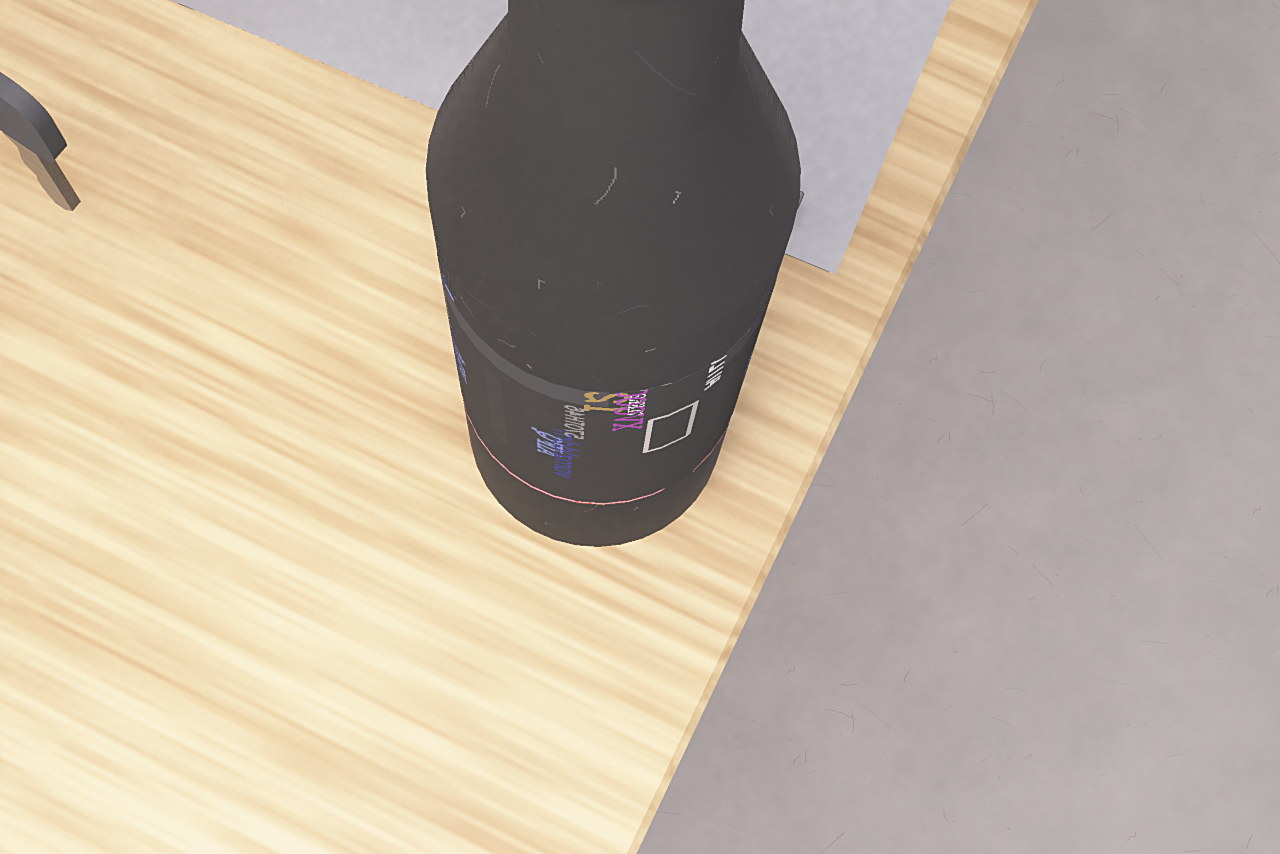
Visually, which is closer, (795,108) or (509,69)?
(509,69)

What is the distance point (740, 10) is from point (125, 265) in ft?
0.779

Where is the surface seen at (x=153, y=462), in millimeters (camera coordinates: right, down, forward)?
(-113, 8, 395)

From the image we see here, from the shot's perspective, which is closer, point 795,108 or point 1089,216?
point 795,108

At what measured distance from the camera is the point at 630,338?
0.855 ft

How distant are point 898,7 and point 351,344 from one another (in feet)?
0.544

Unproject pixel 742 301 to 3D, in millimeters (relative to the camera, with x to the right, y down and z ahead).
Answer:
(16, -20, 265)

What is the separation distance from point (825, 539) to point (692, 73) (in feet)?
3.237

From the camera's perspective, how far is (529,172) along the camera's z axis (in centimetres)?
23.8

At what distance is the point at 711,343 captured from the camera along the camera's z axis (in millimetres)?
275

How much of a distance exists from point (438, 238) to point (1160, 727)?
0.998 meters

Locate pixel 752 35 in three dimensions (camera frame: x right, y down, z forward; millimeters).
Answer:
(29, -100, 434)

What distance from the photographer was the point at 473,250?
0.848ft

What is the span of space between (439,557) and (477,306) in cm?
13.2

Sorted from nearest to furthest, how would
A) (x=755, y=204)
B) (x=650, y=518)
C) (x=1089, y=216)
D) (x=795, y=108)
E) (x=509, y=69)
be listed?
(x=509, y=69)
(x=755, y=204)
(x=650, y=518)
(x=795, y=108)
(x=1089, y=216)

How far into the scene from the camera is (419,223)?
1.363 ft

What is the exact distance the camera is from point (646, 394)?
0.940 ft

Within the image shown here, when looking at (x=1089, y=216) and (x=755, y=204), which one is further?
(x=1089, y=216)

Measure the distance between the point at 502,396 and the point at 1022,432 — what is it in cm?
95.7

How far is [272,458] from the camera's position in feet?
1.300

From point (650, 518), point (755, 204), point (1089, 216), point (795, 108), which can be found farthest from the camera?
point (1089, 216)

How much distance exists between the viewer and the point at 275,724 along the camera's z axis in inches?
14.90

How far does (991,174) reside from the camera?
1.274 metres
